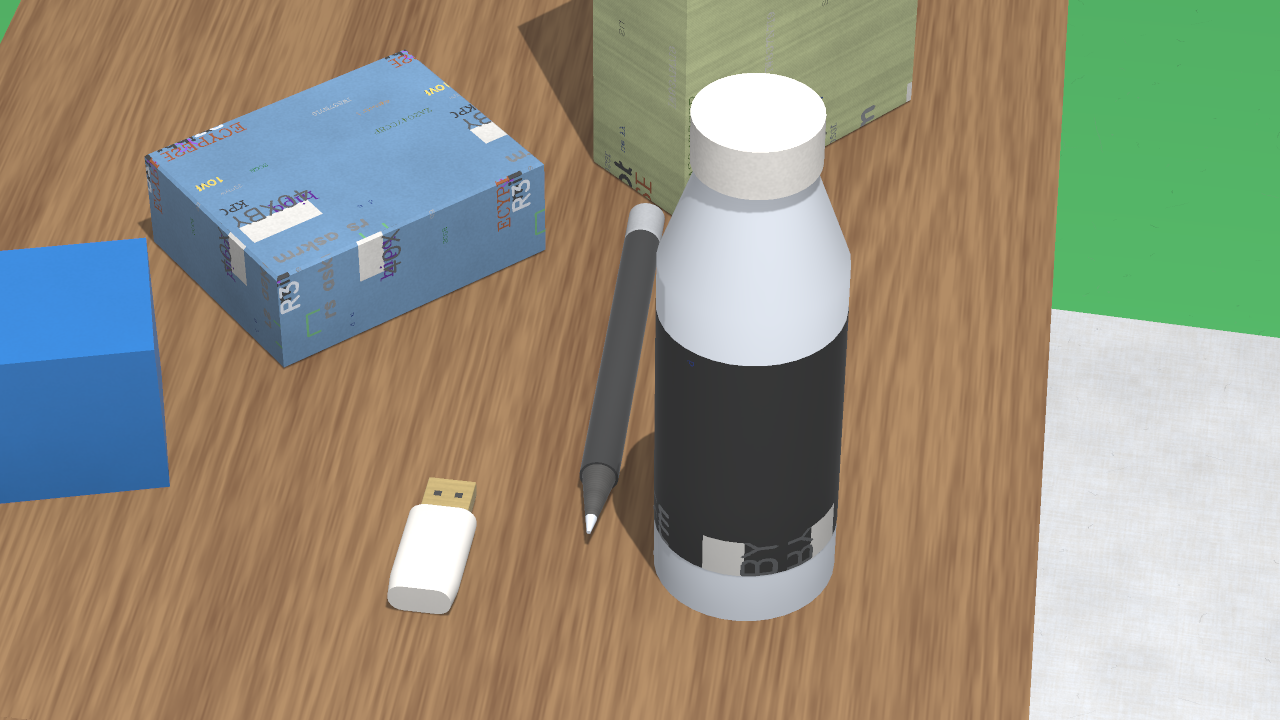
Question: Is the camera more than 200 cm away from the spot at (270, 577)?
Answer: no

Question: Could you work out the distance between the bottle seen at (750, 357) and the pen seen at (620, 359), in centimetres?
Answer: Just about 11.7 cm.

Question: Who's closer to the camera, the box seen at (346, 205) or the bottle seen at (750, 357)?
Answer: The closer one is the bottle.

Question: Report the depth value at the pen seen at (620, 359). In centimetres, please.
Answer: The depth is 87.5 cm.

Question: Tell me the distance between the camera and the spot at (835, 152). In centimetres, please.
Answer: Roughly 96.1 cm.

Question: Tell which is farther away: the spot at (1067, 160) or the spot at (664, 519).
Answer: The spot at (1067, 160).

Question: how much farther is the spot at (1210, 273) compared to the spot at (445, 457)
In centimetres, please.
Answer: It's 225.7 cm deeper.

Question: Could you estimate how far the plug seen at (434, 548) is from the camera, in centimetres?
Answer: 82.2 cm from the camera.

